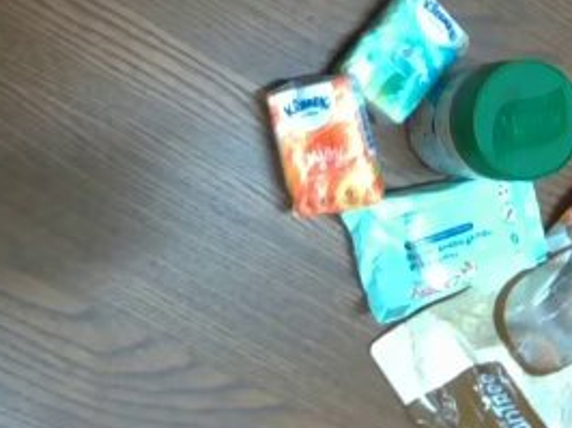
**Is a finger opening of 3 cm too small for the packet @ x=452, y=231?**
Yes.

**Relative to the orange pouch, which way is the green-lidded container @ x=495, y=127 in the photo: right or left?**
Right.

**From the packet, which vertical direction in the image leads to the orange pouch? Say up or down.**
Up.

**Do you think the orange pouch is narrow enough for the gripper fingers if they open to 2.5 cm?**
No.

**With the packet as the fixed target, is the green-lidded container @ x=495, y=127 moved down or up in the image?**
Down.

